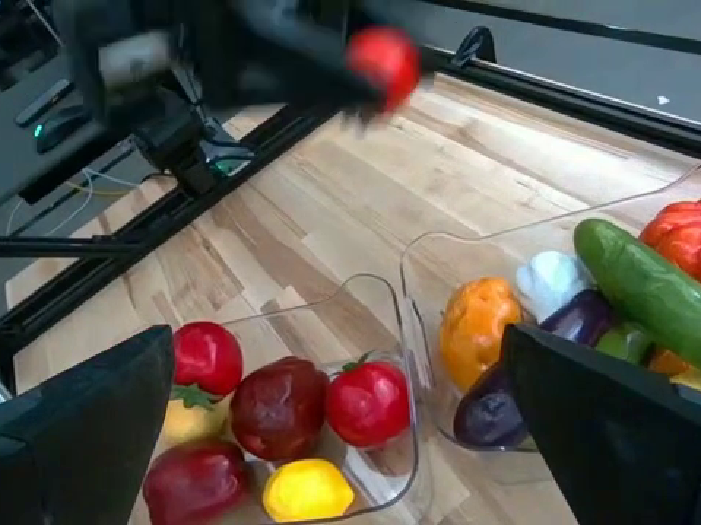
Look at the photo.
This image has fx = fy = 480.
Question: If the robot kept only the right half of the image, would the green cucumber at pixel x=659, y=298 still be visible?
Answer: yes

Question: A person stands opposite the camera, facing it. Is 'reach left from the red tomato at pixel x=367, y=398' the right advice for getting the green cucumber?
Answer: yes

